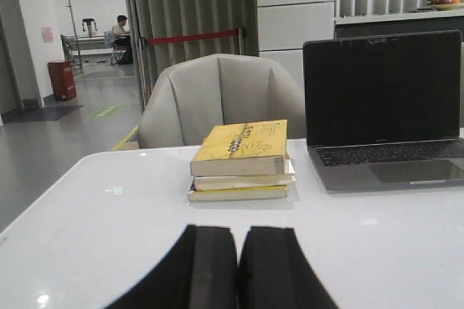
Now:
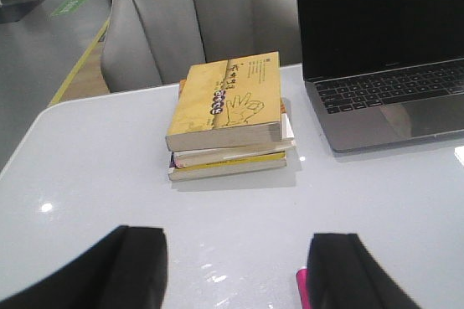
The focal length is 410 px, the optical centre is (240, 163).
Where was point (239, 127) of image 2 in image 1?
[250, 158]
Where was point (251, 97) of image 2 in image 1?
[262, 142]
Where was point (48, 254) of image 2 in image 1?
[81, 240]
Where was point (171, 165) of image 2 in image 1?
[191, 189]
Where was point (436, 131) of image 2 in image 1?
[413, 180]
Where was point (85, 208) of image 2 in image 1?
[115, 214]
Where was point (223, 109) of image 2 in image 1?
[238, 148]
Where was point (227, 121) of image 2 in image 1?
[241, 154]
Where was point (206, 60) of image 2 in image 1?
hidden
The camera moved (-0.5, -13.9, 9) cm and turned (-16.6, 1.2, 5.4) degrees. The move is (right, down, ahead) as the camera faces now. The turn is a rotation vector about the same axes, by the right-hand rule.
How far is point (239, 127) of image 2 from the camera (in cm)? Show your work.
In image 1: (250, 158)
Lens distortion: small
Corrected for the turn = (250, 158) rotated by (16.6, -1.2, -5.4) degrees = (235, 35)
Parallax in y = 35 − 127 = -92 px
Pixels from centre = 35 − 163 = -128 px
Depth = (focal length × move down − pixels from centre × move ahead) / parallax = (410 × (-13.9) − (-128) × 9) / (-92) = (-5699 − (-1152)) / (-92) = -4547 / (-92) = 49.4 cm
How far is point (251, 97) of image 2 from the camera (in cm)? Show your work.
In image 1: (262, 142)
Lens distortion: small
Corrected for the turn = (262, 142) rotated by (16.6, -1.2, -5.4) degrees = (246, 16)
Parallax in y = 16 − 97 = -81 px
Pixels from centre = 16 − 163 = -147 px
Depth = (focal length × move down − pixels from centre × move ahead) / parallax = (410 × (-13.9) − (-147) × 9) / (-81) = (-5699 − (-1323)) / (-81) = -4376 / (-81) = 54.0 cm
